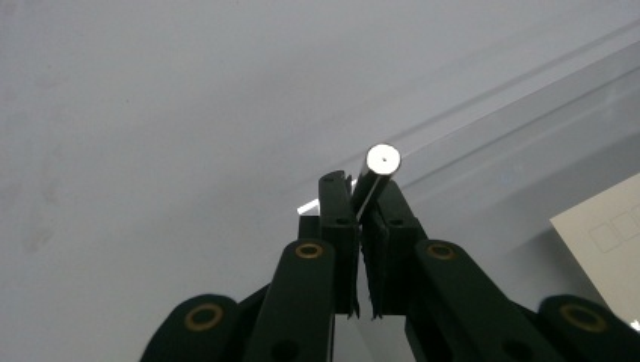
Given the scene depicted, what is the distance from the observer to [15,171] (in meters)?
0.161

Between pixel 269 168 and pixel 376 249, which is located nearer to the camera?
pixel 376 249

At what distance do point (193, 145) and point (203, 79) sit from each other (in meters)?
0.042

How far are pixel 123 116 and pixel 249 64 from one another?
73 mm

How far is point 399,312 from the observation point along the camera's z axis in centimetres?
8.0

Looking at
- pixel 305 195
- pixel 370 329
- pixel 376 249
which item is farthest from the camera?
pixel 305 195

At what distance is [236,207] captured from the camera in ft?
0.495

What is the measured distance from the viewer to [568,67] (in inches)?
7.06

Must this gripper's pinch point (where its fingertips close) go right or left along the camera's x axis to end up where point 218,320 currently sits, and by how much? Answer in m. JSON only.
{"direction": "left", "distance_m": 0.027}

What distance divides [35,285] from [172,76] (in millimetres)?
119

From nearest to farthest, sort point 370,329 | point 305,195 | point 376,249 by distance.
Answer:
point 376,249, point 370,329, point 305,195

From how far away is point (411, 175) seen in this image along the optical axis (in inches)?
6.11

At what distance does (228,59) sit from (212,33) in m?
0.024

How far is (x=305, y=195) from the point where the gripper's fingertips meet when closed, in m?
0.042

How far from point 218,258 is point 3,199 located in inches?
4.35

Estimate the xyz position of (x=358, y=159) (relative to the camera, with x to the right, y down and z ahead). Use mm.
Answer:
(18, -11, 159)

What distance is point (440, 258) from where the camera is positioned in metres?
0.070

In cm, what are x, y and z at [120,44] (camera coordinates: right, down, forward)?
(-12.0, -8.2, 19.4)

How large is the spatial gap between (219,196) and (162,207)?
2.7cm

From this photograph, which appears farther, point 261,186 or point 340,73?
point 340,73

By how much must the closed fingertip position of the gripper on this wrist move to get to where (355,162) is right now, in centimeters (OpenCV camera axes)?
(0.7, -1.7, 4.5)

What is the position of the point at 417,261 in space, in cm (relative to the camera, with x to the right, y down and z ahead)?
(2.1, 1.8, 7.1)

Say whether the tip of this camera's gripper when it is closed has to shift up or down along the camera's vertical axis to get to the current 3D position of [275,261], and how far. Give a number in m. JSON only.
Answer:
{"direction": "down", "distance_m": 0.027}

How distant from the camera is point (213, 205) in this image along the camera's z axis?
0.497 ft

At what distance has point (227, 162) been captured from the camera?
160 mm

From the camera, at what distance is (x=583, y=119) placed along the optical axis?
0.543 feet

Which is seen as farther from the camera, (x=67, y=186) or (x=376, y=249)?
(x=67, y=186)
